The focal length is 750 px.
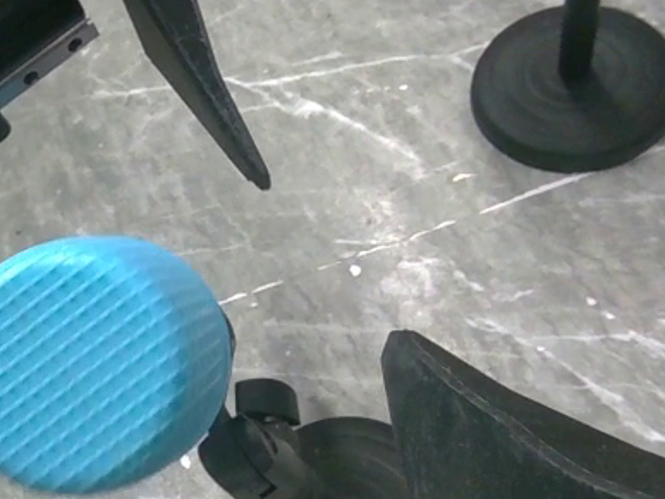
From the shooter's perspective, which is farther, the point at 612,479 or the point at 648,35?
the point at 648,35

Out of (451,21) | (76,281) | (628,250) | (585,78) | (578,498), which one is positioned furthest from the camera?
(451,21)

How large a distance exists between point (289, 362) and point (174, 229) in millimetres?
119

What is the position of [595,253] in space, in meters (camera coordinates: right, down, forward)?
(0.134, 0.002, 0.416)

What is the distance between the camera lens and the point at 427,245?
17.07 inches

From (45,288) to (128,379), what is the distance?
1.7 cm

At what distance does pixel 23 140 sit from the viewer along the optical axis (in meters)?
0.53

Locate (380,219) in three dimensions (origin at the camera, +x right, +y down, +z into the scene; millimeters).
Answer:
(26, -18, 446)

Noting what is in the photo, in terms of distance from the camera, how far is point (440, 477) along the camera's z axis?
11.8 cm

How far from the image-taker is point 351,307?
16.71 inches

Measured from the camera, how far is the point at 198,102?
0.763 ft

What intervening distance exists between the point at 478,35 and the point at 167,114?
21.0 centimetres

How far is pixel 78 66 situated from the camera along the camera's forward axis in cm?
54.9

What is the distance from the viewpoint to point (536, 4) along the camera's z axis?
495 millimetres

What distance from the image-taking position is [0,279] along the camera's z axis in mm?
100

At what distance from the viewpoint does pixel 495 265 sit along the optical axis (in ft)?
1.38

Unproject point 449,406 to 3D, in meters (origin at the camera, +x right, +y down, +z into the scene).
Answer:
(0.017, 0.023, 0.114)

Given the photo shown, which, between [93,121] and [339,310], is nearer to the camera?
[339,310]

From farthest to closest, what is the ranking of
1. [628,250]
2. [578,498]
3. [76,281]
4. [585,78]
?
[585,78], [628,250], [76,281], [578,498]

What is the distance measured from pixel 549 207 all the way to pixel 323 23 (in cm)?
20.1

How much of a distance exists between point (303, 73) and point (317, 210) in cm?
10.7

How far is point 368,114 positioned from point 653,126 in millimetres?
157
